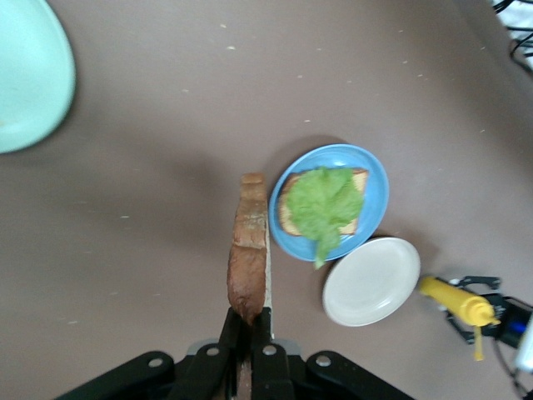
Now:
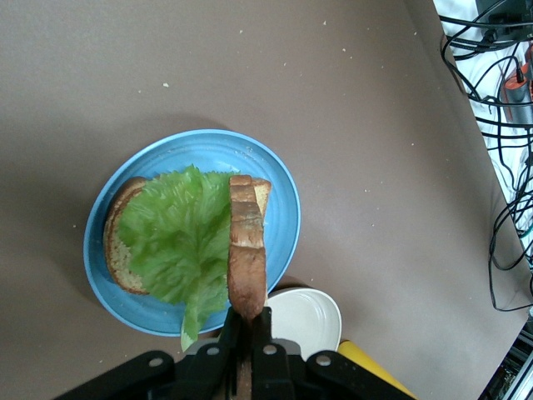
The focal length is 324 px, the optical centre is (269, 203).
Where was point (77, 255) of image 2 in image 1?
hidden
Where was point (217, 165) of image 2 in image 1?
[337, 162]
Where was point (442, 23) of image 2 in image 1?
[511, 32]
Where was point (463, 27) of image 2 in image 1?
[531, 32]
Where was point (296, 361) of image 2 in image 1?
on the gripper
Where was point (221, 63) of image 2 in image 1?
[338, 102]
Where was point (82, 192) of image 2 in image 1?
[266, 182]
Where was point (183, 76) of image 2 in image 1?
[317, 114]
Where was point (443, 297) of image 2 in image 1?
[520, 252]
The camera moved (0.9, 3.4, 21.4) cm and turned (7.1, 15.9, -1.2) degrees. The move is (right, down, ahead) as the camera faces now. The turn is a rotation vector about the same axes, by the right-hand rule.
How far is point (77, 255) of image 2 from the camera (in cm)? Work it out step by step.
Match in image 1: hidden, so can't triangulate
Depth ≈ 26.3 cm
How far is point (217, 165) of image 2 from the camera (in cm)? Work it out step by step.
Match in image 1: (337, 162)
Lens distortion: small
Without the rotation = (337, 162) rotated by (-7.1, -15.9, 1.2) degrees = (246, 203)
Shift in y = 203 − 165 = 38 px
Pixels from centre = 203 − 203 = 0 px
Depth = (focal length × move down − pixels from centre × move ahead) / shift = (324 × 3.4 − 0 × 21.4) / 38 = (1101.6 − 0) / 38 = 1101.6 / 38 = 29.0 cm
